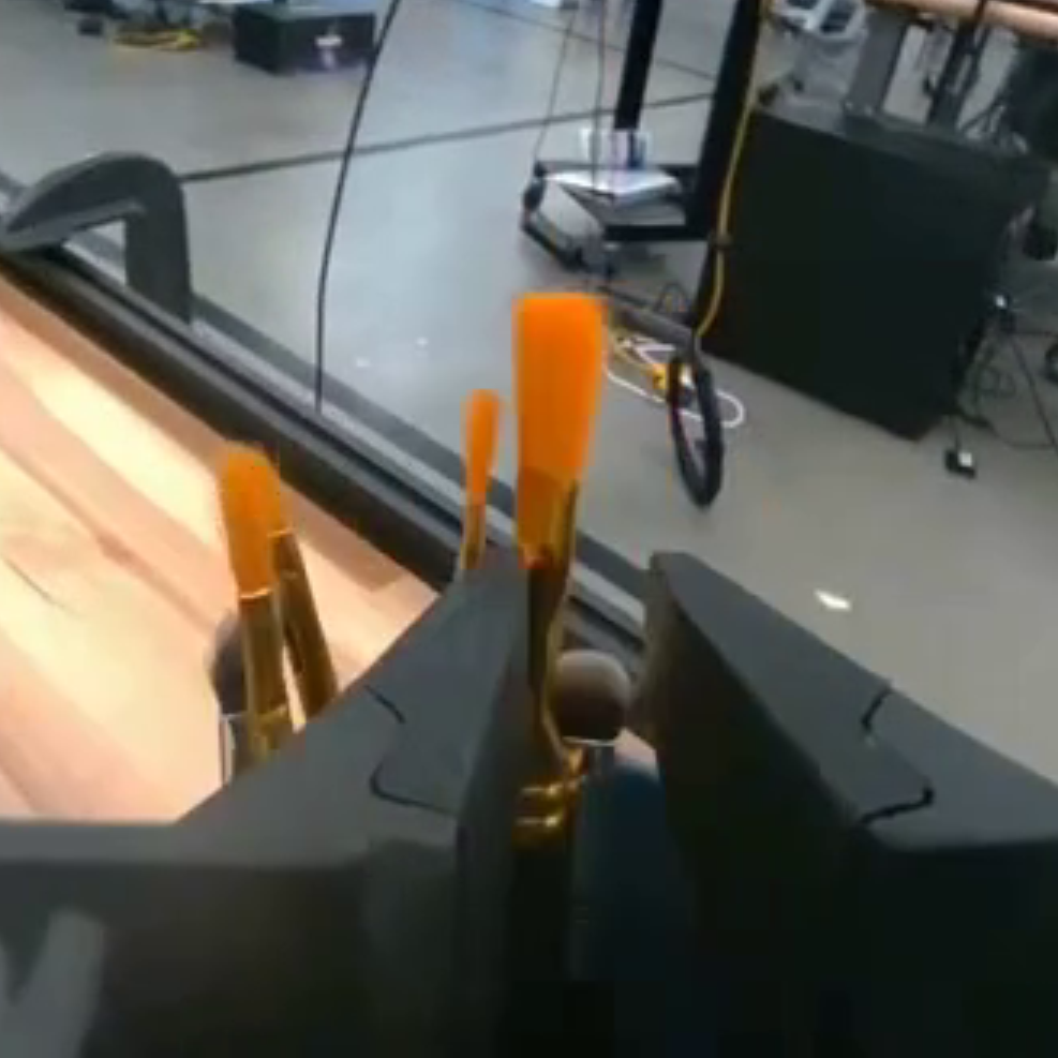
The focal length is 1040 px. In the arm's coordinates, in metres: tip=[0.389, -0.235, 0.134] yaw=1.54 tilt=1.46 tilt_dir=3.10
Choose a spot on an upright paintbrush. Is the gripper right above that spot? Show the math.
Upright paintbrush: at (554, 384)
Spot straight below the gripper: (603, 666)
Gap right in the picture ≈ -0.009 m
Gap up in the picture ≈ 0.007 m
Picture right, in the arm's axes = (cos(yaw), sin(yaw)) = (cos(1.54), sin(1.54)) = (0.031, 1.000)
Picture up, in the arm's axes = (-sin(yaw), cos(yaw)) = (-1.000, 0.031)
Move = gap right * picture right + gap up * picture up = -0.009 * (0.031, 1.000) + 0.007 * (-1.000, 0.031) = (-0.007, -0.009) m
New position = tip + move = (0.389, -0.235) + (-0.007, -0.009) = (0.382, -0.244) m
Length of the move = sqrt((-0.007)^2 + (-0.009)^2) = 0.011 m
Lined up (within 0.02 m)? 0.011 < 0.02, so yes
